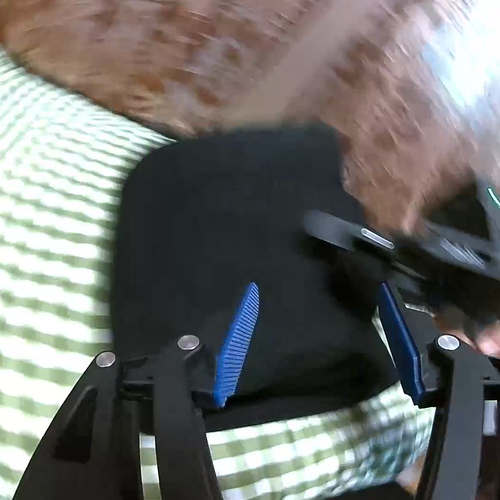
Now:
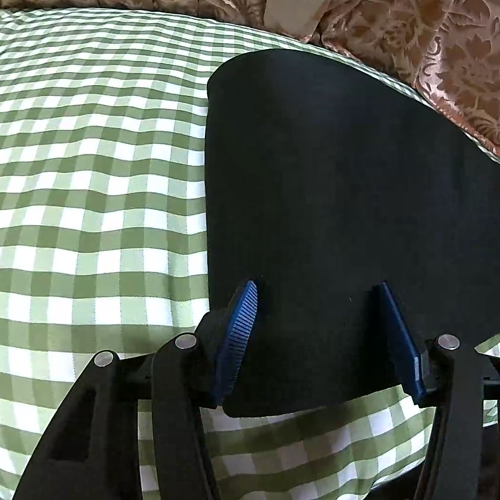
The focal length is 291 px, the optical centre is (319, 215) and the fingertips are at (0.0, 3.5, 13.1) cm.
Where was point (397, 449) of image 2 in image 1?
[296, 473]
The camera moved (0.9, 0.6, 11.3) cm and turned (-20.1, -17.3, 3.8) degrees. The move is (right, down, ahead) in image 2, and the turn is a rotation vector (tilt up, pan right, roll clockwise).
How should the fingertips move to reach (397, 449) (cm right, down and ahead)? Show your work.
Match in image 1: (296, 473)
Lens distortion: too large to triangulate
Estimated depth ≈ 13.7 cm
Right of the camera ≈ 5.0 cm
Down from the camera ≈ 15.0 cm
Offset = (right, down, depth) - fingertips = (5.0, 15.0, 13.7) - (0.0, 3.5, 13.1) = (5.0, 11.5, 0.6) cm
If I closed now, would that point be between the fingertips? no
